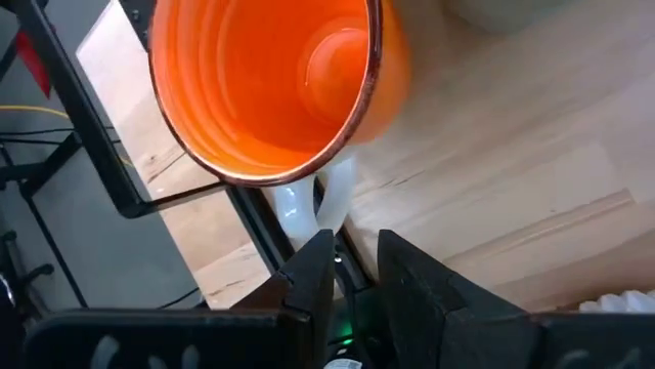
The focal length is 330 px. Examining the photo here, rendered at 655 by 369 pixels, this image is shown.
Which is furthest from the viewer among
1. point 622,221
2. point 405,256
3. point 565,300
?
point 565,300

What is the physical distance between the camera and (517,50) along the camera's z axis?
0.196m

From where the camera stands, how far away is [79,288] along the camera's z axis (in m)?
1.976

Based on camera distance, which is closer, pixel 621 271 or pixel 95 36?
pixel 621 271

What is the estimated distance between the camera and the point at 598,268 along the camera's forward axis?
20.2 cm

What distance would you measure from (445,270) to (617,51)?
18.8 cm

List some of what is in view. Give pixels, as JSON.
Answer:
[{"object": "orange mug", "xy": [268, 86]}]

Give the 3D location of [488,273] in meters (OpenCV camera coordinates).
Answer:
(0.110, 0.060, 0.229)

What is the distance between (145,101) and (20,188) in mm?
2419

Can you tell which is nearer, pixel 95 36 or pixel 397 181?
pixel 397 181

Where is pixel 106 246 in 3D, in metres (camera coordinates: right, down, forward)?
(-1.193, 0.317, 1.758)

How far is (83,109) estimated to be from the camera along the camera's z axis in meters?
0.095

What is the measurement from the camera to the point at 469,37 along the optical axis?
20.4cm

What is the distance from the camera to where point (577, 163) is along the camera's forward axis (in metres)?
0.195

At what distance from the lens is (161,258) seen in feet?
5.143

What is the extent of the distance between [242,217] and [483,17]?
0.229 metres

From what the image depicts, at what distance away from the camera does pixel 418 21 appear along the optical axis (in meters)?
0.214

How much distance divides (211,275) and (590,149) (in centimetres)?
33.0
